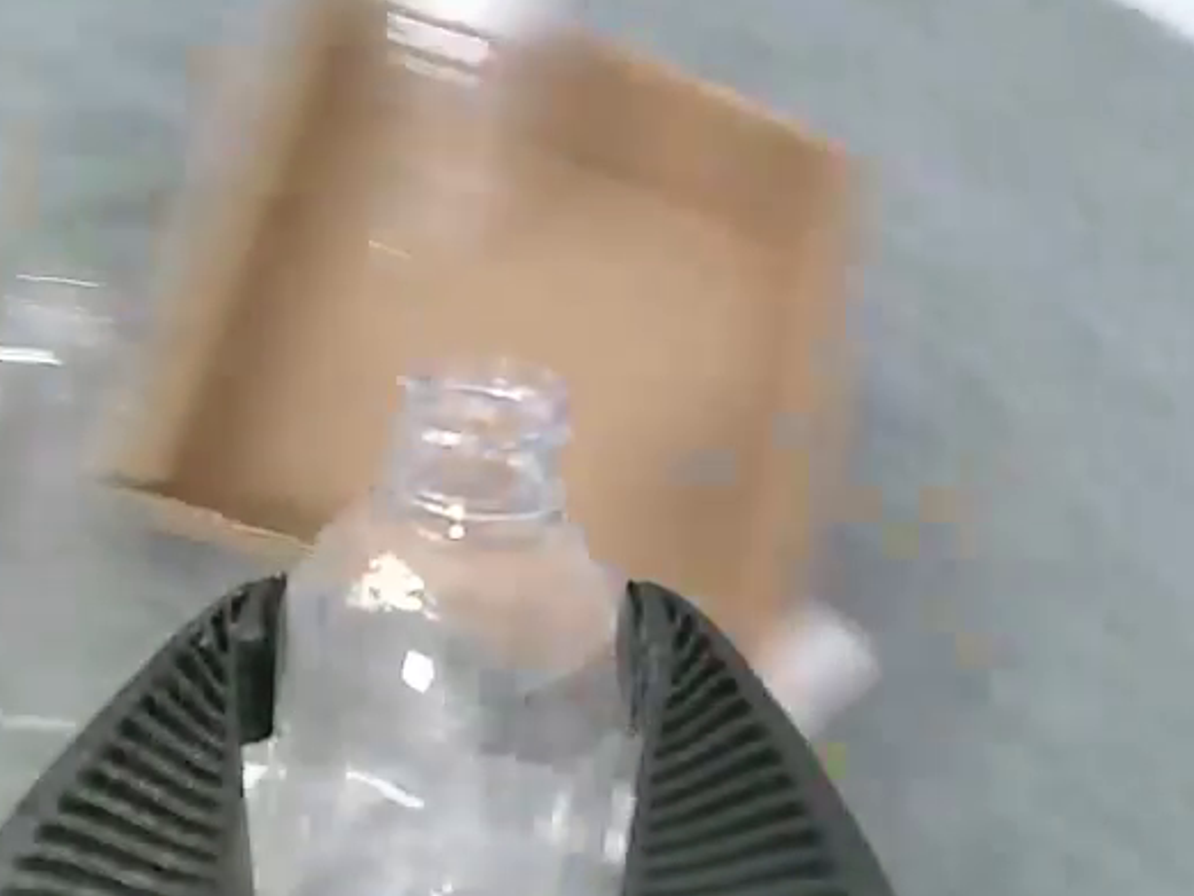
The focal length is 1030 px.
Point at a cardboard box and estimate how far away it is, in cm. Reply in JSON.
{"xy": [670, 266], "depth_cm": 32.8}
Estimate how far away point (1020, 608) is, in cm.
31.8
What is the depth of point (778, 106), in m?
0.359
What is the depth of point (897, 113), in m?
0.369
